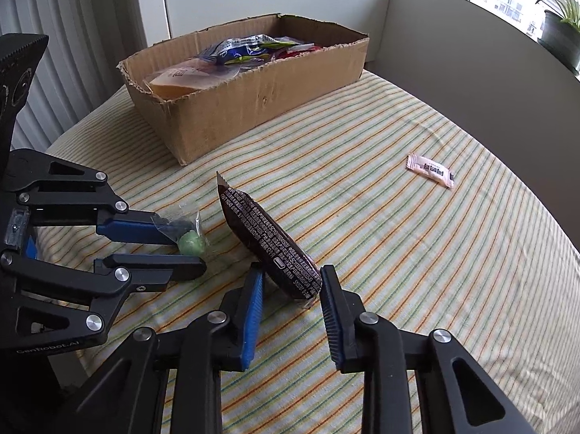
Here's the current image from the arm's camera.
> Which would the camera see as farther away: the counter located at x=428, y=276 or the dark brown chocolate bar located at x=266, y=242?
The counter.
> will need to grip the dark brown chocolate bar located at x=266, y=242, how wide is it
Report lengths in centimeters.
1.8 cm.
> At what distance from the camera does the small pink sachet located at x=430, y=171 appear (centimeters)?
18.8 cm.
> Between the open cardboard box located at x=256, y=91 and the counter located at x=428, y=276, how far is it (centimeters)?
18.4 cm.
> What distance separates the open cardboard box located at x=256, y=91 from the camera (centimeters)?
17.8 cm.
